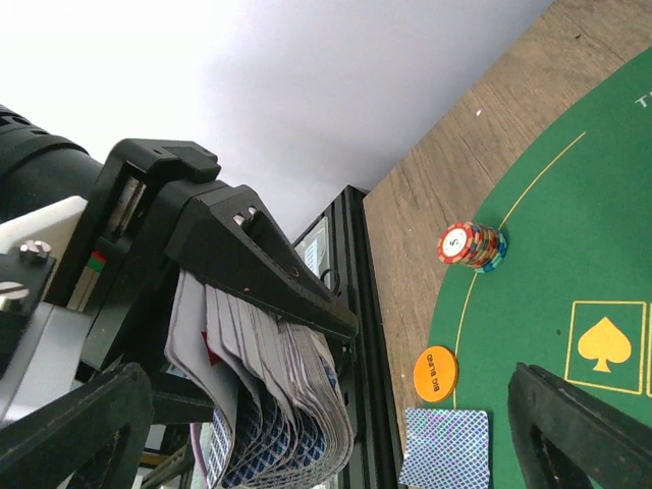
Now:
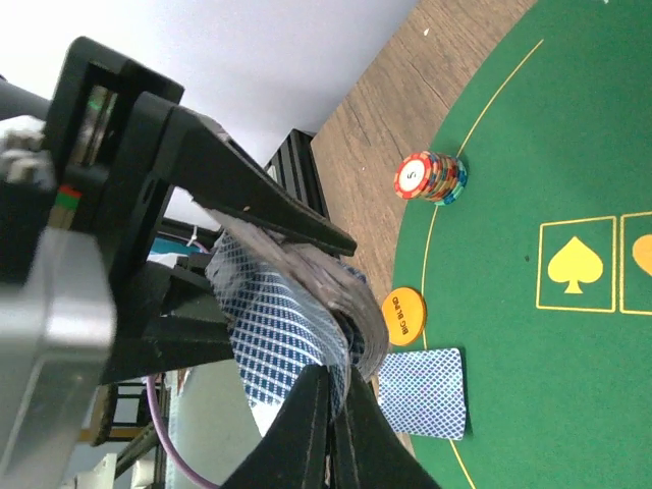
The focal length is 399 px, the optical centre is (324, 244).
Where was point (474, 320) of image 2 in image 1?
[503, 385]
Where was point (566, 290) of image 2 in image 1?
[595, 368]
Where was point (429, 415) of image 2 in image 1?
[453, 474]
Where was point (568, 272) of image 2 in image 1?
[598, 350]
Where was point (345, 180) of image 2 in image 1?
[392, 238]
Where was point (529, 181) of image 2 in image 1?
[565, 260]
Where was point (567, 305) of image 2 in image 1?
[595, 382]
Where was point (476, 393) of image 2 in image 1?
[500, 459]
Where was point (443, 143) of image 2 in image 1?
[487, 214]
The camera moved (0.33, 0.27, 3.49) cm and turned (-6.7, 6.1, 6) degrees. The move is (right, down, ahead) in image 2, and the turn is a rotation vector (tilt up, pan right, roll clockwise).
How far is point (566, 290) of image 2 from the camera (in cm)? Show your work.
In image 1: (595, 368)
Lens distortion: small
Corrected for the turn = (595, 368) rotated by (6.7, -6.1, -6) degrees = (539, 288)
Disparity in x = 539 - 566 = -27 px
Pixels from centre = 539 - 324 = 215 px
Depth = (focal length * move right - pixels from centre * move ahead) / disparity = (399 * 0.33 - 215 * 3.49) / (-27) = (131.67 - 750.35) / (-27) = -618.68 / (-27) = 22.9 cm
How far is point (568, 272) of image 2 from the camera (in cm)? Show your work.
In image 1: (598, 350)
Lens distortion: small
Corrected for the turn = (598, 350) rotated by (6.7, -6.1, -6) degrees = (541, 272)
Disparity in x = 541 - 568 = -27 px
Pixels from centre = 541 - 324 = 217 px
Depth = (focal length * move right - pixels from centre * move ahead) / disparity = (399 * 0.33 - 217 * 3.49) / (-27) = (131.67 - 757.33) / (-27) = -625.66 / (-27) = 23.2 cm
